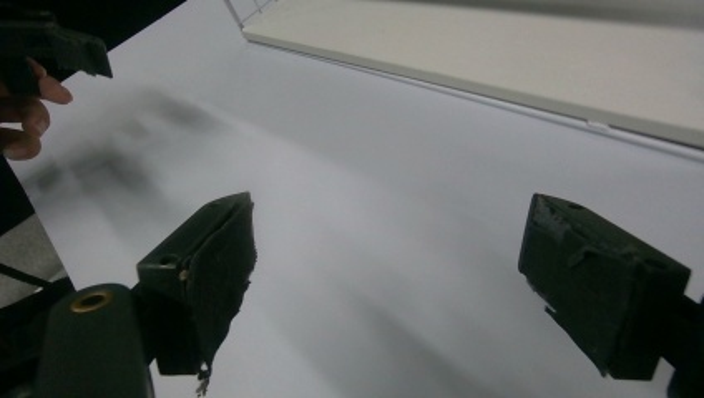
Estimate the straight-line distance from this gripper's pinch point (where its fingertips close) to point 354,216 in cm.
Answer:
9.4

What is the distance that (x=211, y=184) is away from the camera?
0.26m

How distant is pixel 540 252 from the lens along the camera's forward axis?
0.09m

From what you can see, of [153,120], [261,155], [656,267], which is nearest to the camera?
[656,267]

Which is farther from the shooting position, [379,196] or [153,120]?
[153,120]

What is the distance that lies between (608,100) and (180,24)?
1.633ft

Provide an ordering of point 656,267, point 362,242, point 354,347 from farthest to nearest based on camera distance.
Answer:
point 362,242, point 354,347, point 656,267

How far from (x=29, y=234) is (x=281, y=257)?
159.9 cm

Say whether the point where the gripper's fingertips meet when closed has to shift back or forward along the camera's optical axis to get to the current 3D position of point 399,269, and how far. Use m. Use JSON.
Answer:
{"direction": "forward", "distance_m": 0.067}

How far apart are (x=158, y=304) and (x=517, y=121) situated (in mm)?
210

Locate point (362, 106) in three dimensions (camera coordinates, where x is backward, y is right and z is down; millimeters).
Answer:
(-263, 8, -67)

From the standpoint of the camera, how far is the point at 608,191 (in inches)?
6.77

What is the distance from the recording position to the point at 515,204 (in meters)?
0.18

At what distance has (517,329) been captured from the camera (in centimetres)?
14.8

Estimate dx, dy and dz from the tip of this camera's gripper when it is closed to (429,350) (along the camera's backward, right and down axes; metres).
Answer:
(-0.040, 0.024, 0.058)

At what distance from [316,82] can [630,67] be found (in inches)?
8.29

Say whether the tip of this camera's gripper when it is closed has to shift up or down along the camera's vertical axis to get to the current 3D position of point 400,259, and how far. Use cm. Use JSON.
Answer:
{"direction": "down", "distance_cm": 2.4}

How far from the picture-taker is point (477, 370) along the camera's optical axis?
143 mm

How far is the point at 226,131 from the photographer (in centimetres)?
29.3

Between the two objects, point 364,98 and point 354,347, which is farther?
point 364,98

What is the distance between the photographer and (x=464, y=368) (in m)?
0.14

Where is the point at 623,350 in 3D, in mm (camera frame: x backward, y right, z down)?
(-67, 51, 29)

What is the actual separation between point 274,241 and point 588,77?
0.658 feet

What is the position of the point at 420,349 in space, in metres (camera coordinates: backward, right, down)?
(-0.154, 0.030, 0.065)

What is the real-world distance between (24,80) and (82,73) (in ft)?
0.89

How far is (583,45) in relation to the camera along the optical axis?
0.706 feet

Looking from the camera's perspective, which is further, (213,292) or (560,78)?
(560,78)
